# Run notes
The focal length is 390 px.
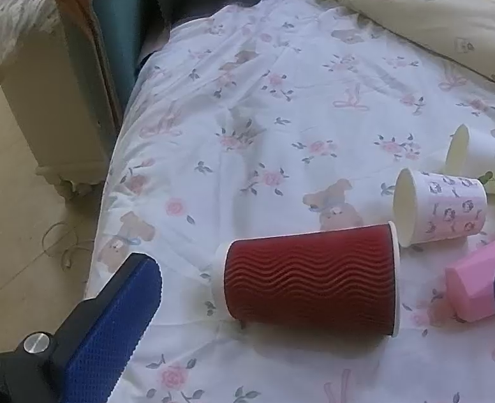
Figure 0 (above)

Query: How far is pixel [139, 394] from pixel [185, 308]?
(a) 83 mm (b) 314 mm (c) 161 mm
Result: a
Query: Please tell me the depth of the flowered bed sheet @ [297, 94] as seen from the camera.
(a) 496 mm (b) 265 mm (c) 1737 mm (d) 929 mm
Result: a
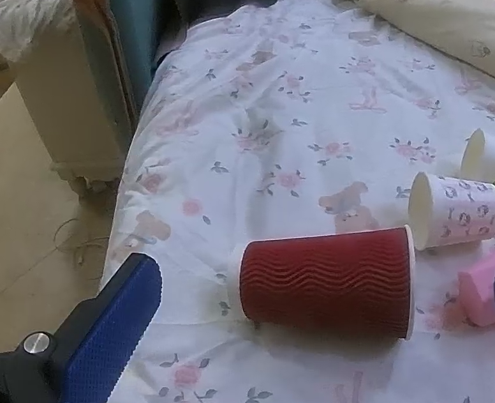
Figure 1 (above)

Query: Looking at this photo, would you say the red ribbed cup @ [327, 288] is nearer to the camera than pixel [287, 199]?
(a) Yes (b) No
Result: a
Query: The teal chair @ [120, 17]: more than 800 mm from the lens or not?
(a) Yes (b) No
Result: b
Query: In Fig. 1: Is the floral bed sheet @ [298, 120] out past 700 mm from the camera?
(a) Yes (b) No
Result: b
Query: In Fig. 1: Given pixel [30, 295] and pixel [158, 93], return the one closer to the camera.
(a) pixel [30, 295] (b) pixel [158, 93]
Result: b
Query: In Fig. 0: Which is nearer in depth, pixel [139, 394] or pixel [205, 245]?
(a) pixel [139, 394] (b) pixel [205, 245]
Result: a
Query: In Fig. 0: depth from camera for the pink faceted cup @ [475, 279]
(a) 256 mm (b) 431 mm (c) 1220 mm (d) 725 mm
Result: a
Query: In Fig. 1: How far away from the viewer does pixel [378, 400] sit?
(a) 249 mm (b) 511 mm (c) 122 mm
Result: a
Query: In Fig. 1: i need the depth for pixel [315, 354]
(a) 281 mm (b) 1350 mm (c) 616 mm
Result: a
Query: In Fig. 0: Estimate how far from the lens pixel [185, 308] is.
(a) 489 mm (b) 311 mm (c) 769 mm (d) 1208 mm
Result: b
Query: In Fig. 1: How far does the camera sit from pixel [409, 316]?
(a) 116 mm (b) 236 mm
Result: b
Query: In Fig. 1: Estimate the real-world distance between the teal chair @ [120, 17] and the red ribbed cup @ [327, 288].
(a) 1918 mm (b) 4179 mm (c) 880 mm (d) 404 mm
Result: d
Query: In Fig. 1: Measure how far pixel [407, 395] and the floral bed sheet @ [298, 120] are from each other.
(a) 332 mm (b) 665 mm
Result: a
